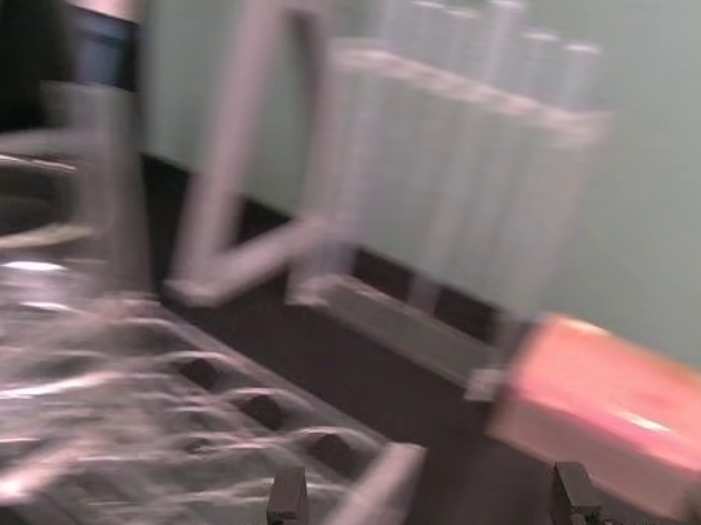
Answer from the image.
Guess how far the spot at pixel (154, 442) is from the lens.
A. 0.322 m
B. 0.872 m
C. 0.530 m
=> A.
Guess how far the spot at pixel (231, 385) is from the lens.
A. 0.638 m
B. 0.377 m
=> B.
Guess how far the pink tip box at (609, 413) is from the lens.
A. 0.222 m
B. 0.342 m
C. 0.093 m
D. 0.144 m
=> B.
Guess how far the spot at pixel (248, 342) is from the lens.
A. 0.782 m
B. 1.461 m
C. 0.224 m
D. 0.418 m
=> D.
